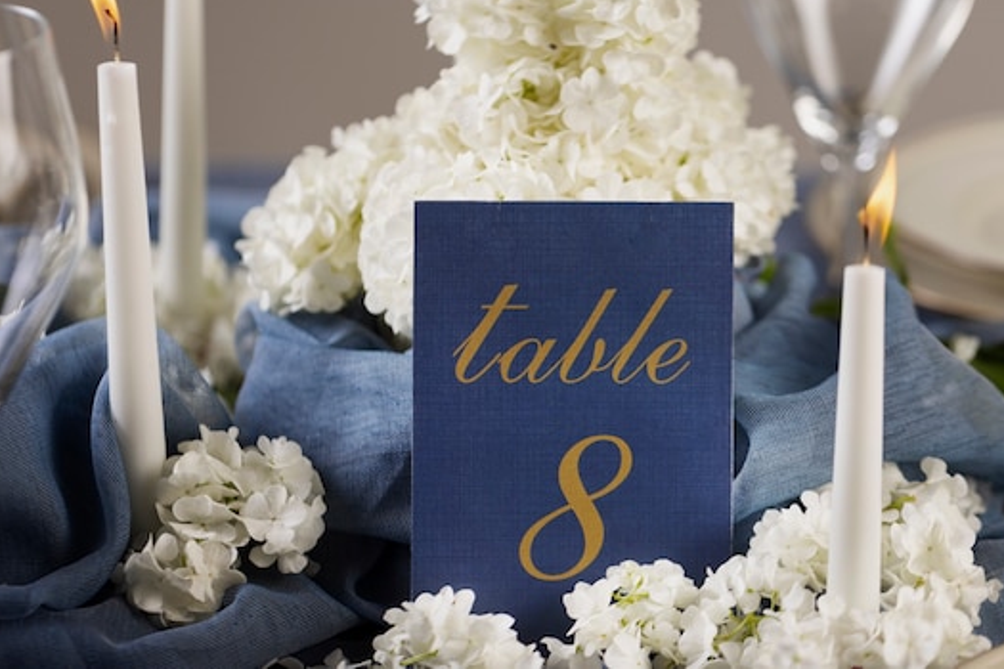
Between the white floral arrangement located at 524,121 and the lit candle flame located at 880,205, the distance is 20.4 cm.
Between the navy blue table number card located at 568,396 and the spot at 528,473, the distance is 3.5 cm.
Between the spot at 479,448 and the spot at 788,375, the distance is 22.6 cm.
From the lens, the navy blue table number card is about 109.1 cm away.
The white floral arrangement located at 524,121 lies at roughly 116.3 cm from the camera.
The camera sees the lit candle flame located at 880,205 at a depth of 101.3 cm.
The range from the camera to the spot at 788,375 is 126.4 cm.
